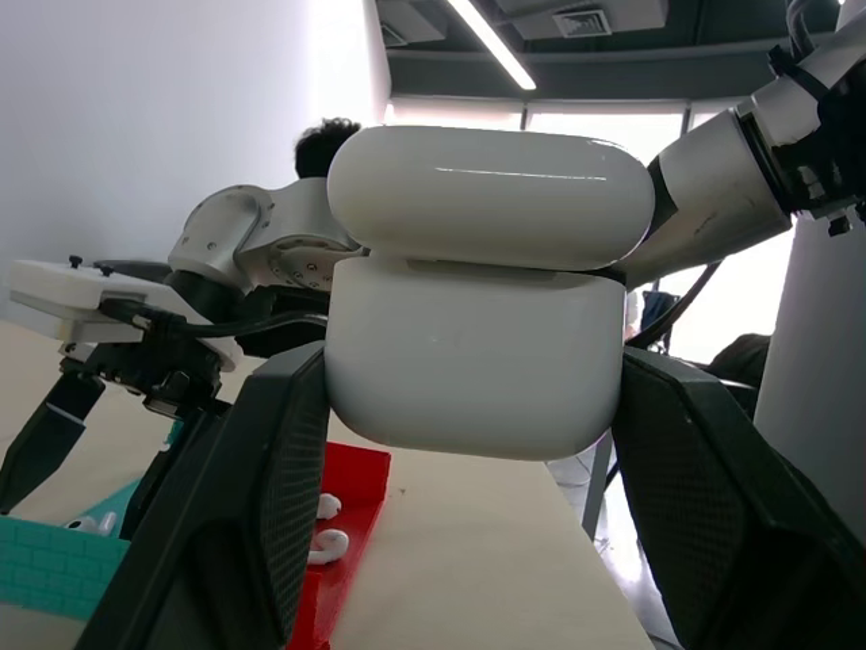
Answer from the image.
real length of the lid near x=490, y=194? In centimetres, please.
5
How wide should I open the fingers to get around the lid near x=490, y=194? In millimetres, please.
20
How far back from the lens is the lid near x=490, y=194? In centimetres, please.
8
